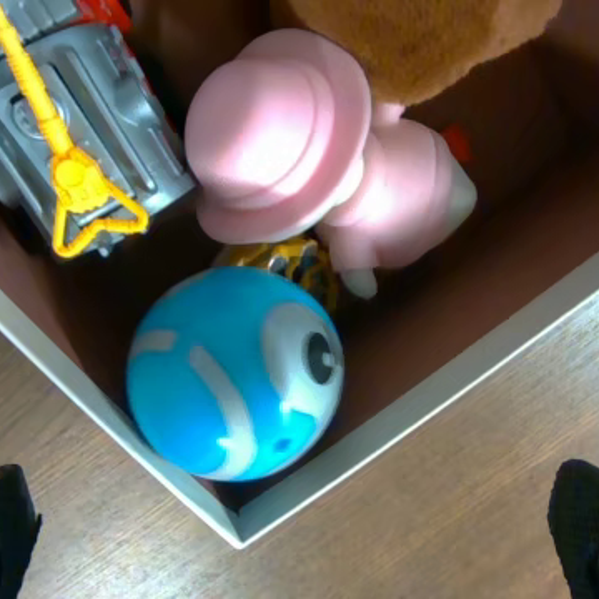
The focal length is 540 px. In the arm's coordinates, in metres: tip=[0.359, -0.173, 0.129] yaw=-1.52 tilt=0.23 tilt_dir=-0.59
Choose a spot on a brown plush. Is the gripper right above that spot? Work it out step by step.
Brown plush: pixel (420, 40)
Spot straight below the gripper: (273, 397)
Gap right in the picture: about 0.043 m
Gap up in the picture: about 0.087 m
Picture right, in the arm's axes = (cos(yaw), sin(yaw)) = (cos(-1.52), sin(-1.52)) = (0.051, -0.999)
Picture up, in the arm's axes = (-sin(yaw), cos(yaw)) = (0.999, 0.051)
Move = gap right * picture right + gap up * picture up = 0.043 * (0.051, -0.999) + 0.087 * (0.999, 0.051) = (0.089, -0.039) m
Target = tip + move = (0.359, -0.173) + (0.089, -0.039) = (0.448, -0.212) m
Length of the move = sqrt(0.089^2 + (-0.039)^2) = 0.097 m
Lined up (within 0.02 m)? 0.097 >= 0.02, so no
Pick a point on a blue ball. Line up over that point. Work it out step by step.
Blue ball: pixel (235, 373)
Spot straight below the gripper: (273, 397)
Gap right in the picture: about -0.010 m
Gap up in the picture: about 0.006 m
Picture right, in the arm's axes = (cos(yaw), sin(yaw)) = (cos(-1.52), sin(-1.52)) = (0.051, -0.999)
Picture up, in the arm's axes = (-sin(yaw), cos(yaw)) = (0.999, 0.051)
Move = gap right * picture right + gap up * picture up = -0.010 * (0.051, -0.999) + 0.006 * (0.999, 0.051) = (0.005, 0.010) m
Target = tip + move = (0.359, -0.173) + (0.005, 0.010) = (0.364, -0.163) m
Length of the move = sqrt(0.005^2 + 0.010^2) = 0.011 m
Lined up before moving (within 0.02 m)? 0.011 < 0.02, so yes
